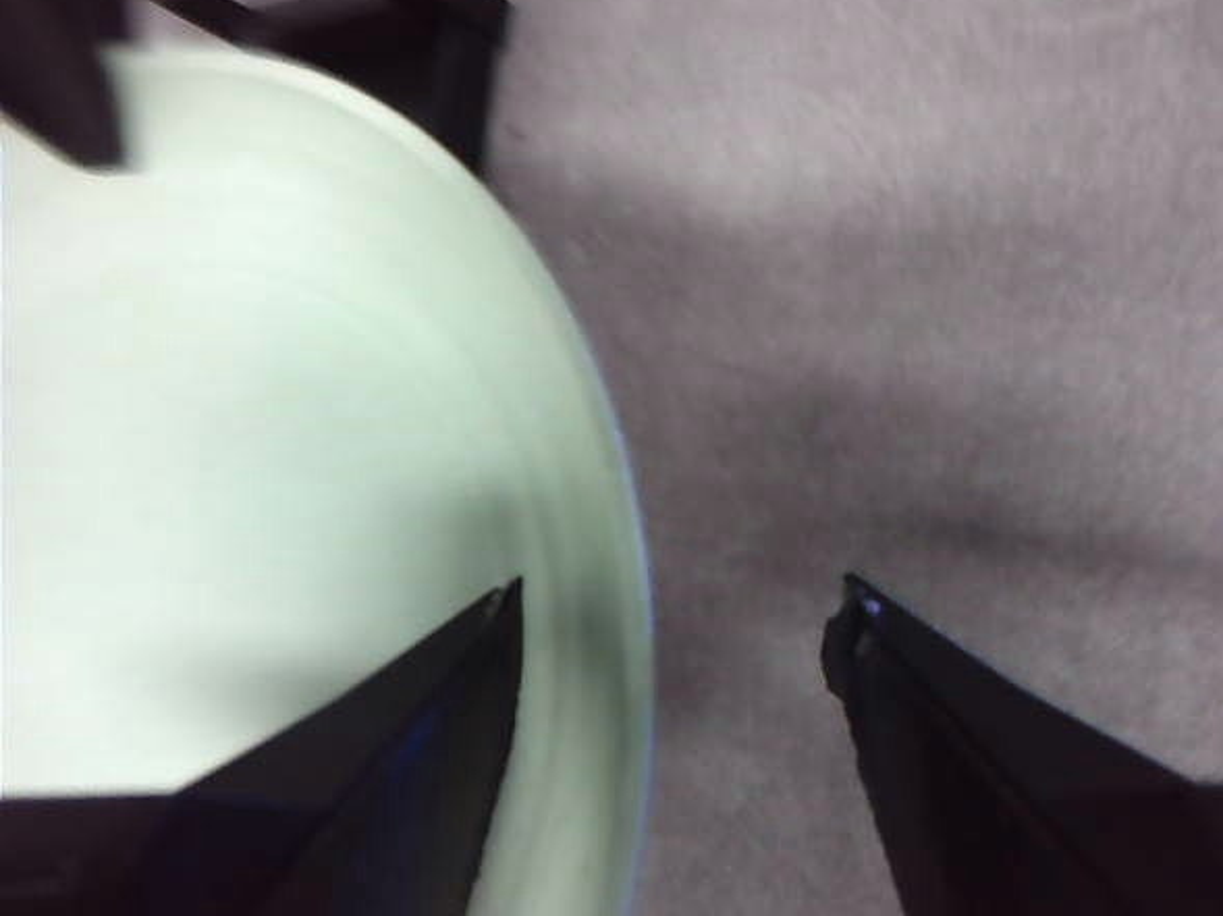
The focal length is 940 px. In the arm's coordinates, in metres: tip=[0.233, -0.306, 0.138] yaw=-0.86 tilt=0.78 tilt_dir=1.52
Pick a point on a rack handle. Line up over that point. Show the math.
Rack handle: at (424, 34)
Spot straight below the gripper: (982, 585)
Gap right in the image ≈ -0.174 m
Gap up in the image ≈ 0.189 m
Image right, in the arm's axes = (cos(yaw), sin(yaw)) = (cos(-0.86), sin(-0.86)) = (0.652, -0.758)
Image up, in the arm's axes = (-sin(yaw), cos(yaw)) = (0.758, 0.652)
Move = gap right × image right + gap up × image up = -0.174 × (0.652, -0.758) + 0.189 × (0.758, 0.652) = (0.030, 0.255) m
New position = tip + move = (0.233, -0.306) + (0.030, 0.255) = (0.263, -0.051) m
Distance to move = √(0.030² + 0.255²) = 0.257 m
Lined up already (within 0.02 m)? 0.257 ≥ 0.02, so no
